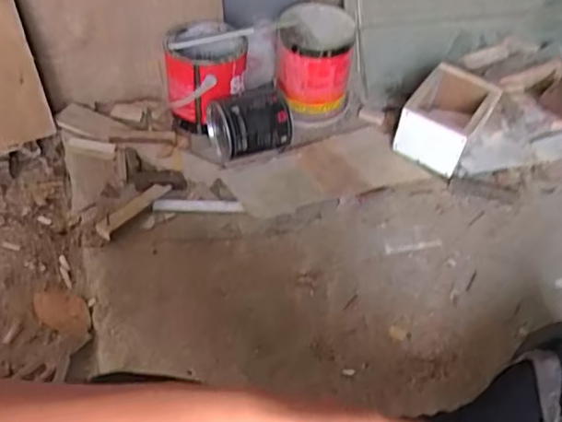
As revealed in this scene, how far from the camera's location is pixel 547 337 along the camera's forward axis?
2.501 ft

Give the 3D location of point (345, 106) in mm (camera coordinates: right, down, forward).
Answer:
(131, -212, 1195)

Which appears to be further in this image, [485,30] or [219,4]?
[485,30]

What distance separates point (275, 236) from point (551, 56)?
0.789 metres

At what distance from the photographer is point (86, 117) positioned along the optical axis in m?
1.120

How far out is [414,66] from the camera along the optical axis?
1.262 metres

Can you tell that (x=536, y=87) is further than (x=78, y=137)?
Yes

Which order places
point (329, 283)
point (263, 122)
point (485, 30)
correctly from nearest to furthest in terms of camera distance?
point (329, 283), point (263, 122), point (485, 30)

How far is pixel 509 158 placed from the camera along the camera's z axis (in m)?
1.129

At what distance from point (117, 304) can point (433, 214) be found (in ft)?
1.774

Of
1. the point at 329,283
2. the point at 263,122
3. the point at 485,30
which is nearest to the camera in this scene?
the point at 329,283

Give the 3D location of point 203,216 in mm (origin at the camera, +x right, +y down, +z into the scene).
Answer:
(-128, 10, 970)

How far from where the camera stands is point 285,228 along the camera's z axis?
0.971 metres

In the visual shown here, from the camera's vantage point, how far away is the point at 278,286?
0.862 m

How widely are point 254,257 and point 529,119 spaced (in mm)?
684

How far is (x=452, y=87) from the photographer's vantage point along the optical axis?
1.100 meters

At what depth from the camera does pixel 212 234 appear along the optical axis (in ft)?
3.094

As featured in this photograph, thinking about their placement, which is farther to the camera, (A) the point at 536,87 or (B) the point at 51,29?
(A) the point at 536,87

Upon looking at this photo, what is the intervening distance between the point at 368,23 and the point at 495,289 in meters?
0.627

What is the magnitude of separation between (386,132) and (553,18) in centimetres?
52.1

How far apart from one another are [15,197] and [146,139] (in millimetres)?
247

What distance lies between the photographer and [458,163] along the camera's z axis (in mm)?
1085

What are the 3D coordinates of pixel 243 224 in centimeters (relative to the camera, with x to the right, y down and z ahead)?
(-6.1, 2.2, 96.9)
